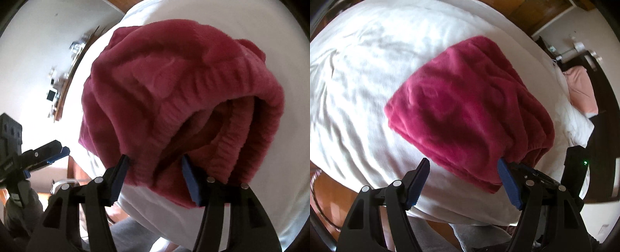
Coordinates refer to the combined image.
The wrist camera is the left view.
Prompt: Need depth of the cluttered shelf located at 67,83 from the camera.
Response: 164 cm

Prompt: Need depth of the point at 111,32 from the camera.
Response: 48 cm

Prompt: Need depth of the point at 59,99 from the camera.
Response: 163 cm

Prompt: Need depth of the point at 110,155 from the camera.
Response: 15 cm

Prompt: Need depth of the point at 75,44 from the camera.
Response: 168 cm

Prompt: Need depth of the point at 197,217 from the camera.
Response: 16 cm

